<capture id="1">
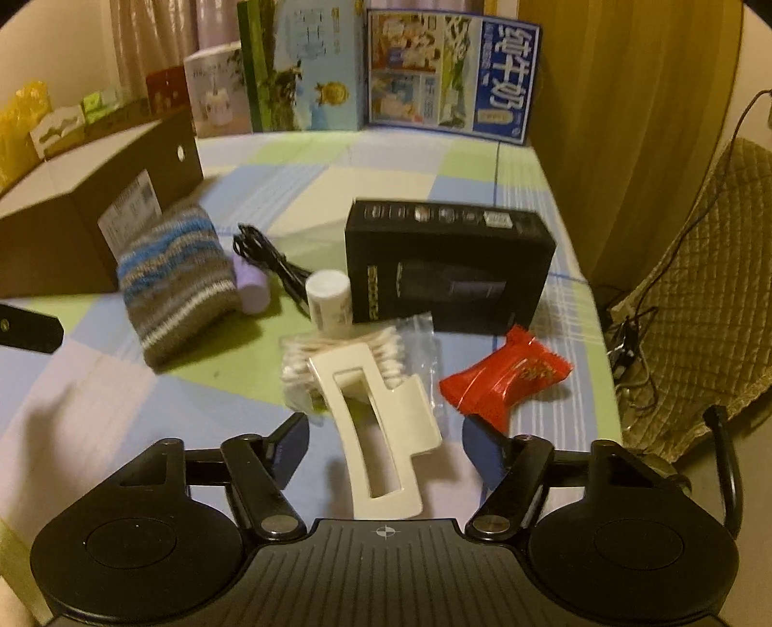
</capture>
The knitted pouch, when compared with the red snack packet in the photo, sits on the left.
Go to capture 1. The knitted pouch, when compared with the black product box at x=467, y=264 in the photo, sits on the left.
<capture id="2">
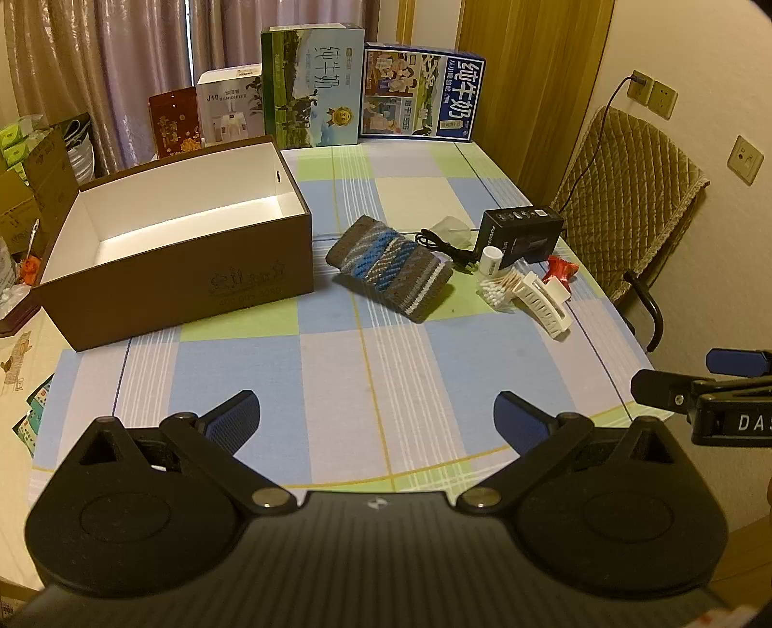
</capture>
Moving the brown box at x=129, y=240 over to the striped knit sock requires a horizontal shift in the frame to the right.
